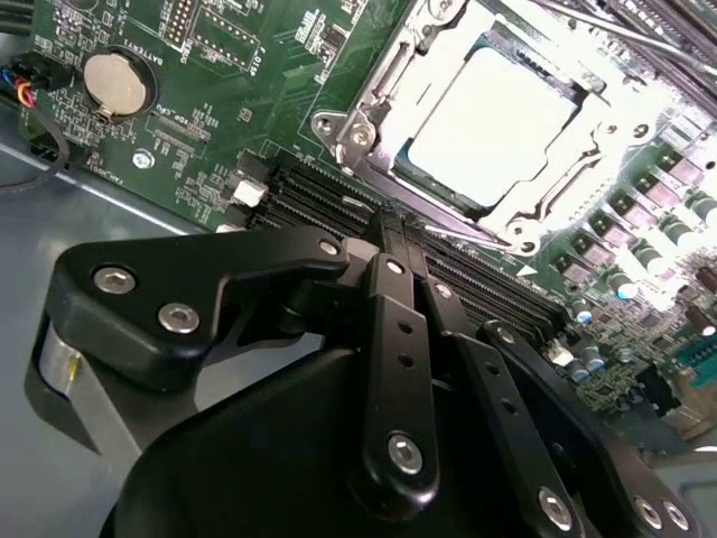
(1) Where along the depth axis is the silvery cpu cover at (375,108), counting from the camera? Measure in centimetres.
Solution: 14.6cm
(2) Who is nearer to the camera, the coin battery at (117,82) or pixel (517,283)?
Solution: the coin battery at (117,82)
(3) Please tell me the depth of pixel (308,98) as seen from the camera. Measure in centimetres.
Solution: 15.1cm
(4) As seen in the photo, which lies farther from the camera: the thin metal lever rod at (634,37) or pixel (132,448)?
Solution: the thin metal lever rod at (634,37)
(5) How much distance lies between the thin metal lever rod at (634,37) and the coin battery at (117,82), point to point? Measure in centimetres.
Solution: 16.4cm
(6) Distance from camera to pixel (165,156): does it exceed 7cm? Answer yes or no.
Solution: yes
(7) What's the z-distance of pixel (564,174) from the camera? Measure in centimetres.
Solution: 15.7cm
